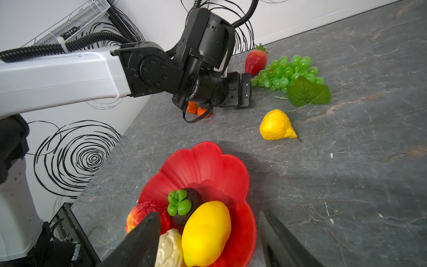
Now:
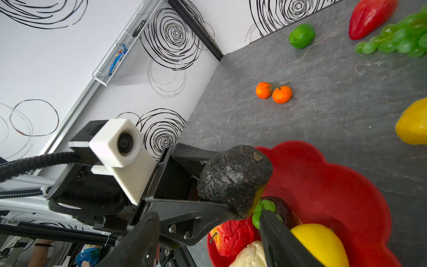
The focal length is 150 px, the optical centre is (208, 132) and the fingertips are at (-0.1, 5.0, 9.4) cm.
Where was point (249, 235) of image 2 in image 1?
[165, 224]
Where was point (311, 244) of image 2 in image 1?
[205, 212]
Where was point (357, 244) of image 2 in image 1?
[238, 209]
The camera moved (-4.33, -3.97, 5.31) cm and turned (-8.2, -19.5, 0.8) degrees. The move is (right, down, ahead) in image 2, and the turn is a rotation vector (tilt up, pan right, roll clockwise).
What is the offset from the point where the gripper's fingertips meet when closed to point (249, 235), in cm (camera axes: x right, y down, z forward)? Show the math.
In image 1: (165, 224)
Lens distortion: small
Corrected for the turn = (165, 224) rotated by (8.2, 19.5, -0.8) degrees = (219, 194)
Shift in y = 194 - 235 = -41 px
Pixels from centre = 194 - 132 = 62 px
Depth = (focal length * move down - pixels from centre * move ahead) / shift = (150 * (-3.97) - 62 * 5.31) / (-41) = (-595.5 - 329.22) / (-41) = -924.72 / (-41) = 22.6 cm
Right of the camera ~ 6.2 cm
Down from the camera ~ 14.6 cm
Offset = (right, down, depth) - fingertips = (6.2, 14.6, 22.6) - (-0.1, 5.0, 9.4) = (6.3, 9.6, 13.2) cm
Between the fingers? no
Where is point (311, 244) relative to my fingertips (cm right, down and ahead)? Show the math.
In image 1: (205, 212)
Lens distortion: small
Corrected for the turn = (205, 212) rotated by (8.2, 19.5, -0.8) degrees = (257, 189)
Shift in y = 189 - 244 = -55 px
Pixels from centre = 189 - 132 = 57 px
Depth = (focal length * move down - pixels from centre * move ahead) / shift = (150 * (-3.97) - 57 * 5.31) / (-55) = (-595.5 - 302.67) / (-55) = -898.17 / (-55) = 16.3 cm
Right of the camera ~ 11.2 cm
Down from the camera ~ 11.5 cm
Offset = (right, down, depth) - fingertips = (11.2, 11.5, 16.3) - (-0.1, 5.0, 9.4) = (11.3, 6.5, 6.9) cm
Between the fingers? no
